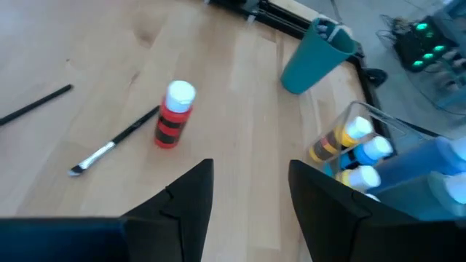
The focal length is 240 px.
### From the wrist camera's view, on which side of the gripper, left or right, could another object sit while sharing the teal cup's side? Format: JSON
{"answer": "right"}

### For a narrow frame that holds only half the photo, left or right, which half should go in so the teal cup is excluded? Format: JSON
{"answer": "left"}

